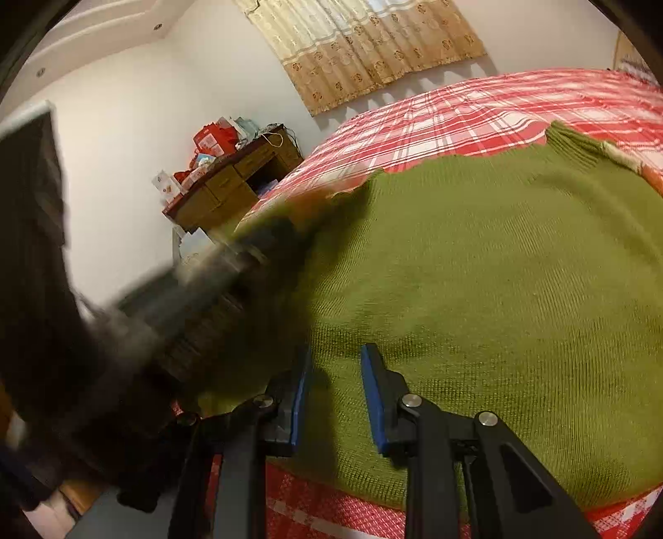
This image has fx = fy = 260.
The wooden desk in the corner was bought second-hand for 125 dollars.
Depth reading at pixel (124, 244)?
Answer:
1.28 m
The sweater @ (498, 270) or the wooden desk @ (236, 182), farther from camera?
Answer:
The wooden desk
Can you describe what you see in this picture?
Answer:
A green knitted garment lies spread over a red and white checked bed cover, with black gripper fingers in front, a blurred dark mechanical arm on the left, and a cluttered wooden desk and patterned curtains behind.
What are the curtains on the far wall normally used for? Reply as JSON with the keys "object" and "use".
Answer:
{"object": "curtains", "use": "covering a window to block light and give privacy"}
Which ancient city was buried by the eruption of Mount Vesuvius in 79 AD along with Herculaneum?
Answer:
Pompeii was buried by that eruption along with Herculaneum.
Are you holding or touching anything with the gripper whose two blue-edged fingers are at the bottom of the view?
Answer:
No, nothing is held between those two open fingers.
If I'm looking through this camera, how far away is pixel (435, 102)?
Answer:
0.57 m
how far away is pixel (249, 72) from the wooden desk @ (236, 182)
Answer:
1.22 m
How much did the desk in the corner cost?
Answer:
The desk cost 125 dollars.
